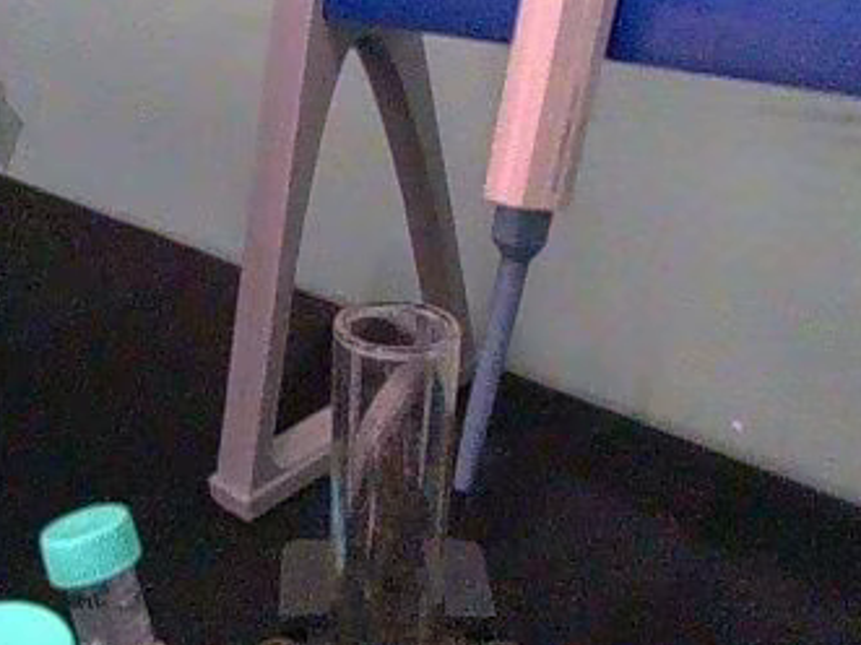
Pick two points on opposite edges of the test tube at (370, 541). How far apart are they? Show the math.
Actual size ≈ 1.5 cm
Endpoints: (332, 541), (441, 543)
Size in pixels = √((441 - 332)² + (543 - 541)²) = 109 px
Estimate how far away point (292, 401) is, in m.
0.52
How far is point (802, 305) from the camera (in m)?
0.42
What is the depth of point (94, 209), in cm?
78.3
